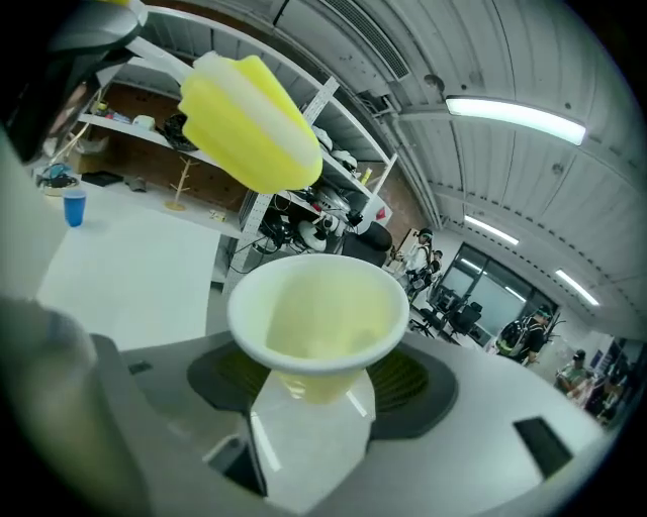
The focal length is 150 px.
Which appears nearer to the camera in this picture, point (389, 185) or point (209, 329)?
point (209, 329)

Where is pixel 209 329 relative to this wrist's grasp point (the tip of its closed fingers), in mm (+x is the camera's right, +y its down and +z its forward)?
(-783, 483, 764)

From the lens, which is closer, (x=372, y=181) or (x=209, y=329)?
(x=209, y=329)

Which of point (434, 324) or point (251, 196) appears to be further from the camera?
point (434, 324)

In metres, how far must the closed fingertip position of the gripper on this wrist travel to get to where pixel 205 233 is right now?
0.580

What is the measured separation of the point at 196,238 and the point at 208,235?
0.064m

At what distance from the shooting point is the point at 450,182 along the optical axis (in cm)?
232.4

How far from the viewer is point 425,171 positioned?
2566mm

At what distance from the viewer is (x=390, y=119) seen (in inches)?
58.15

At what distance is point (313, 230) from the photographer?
4.920 feet

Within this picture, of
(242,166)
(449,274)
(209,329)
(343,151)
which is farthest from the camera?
(449,274)

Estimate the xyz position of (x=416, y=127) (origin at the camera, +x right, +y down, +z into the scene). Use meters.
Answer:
(1.403, -1.884, 1.670)

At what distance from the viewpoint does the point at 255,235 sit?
1.133 m

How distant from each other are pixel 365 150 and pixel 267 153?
5.972 feet

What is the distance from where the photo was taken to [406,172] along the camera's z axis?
2.381 meters

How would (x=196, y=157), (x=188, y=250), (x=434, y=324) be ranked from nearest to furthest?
(x=188, y=250) → (x=196, y=157) → (x=434, y=324)

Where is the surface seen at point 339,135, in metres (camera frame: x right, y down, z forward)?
(0.188, -1.284, 1.412)

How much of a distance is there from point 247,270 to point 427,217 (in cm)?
470.1

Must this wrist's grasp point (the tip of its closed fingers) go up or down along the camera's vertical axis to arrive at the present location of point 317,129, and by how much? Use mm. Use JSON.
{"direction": "up", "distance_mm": 1062}

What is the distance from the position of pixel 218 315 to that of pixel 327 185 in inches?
72.47

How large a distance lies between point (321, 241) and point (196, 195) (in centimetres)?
139.0

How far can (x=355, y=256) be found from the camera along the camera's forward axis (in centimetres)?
120.1

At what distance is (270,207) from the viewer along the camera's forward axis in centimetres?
131.1

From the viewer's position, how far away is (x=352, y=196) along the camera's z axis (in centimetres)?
178.1

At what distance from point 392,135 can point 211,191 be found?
7.822ft

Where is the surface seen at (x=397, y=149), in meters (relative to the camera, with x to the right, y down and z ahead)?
(1.158, -1.587, 1.925)

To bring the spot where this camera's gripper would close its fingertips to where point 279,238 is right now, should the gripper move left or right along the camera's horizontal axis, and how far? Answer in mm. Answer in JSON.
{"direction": "left", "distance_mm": 331}
